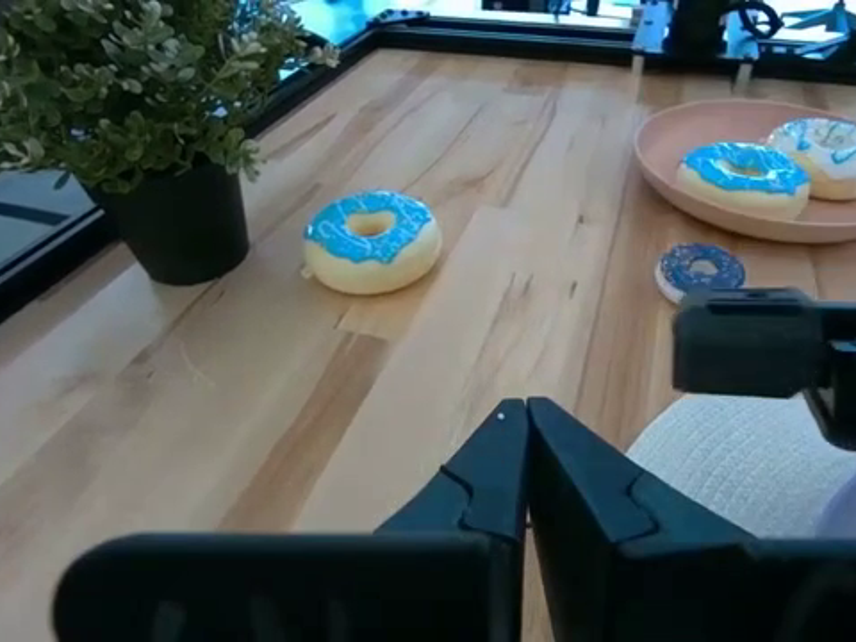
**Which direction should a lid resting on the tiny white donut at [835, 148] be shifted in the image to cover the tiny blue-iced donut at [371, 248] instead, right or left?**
left

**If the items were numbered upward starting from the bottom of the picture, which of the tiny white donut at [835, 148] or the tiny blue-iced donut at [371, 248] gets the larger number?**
the tiny white donut

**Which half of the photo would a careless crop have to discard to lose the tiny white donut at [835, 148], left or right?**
right

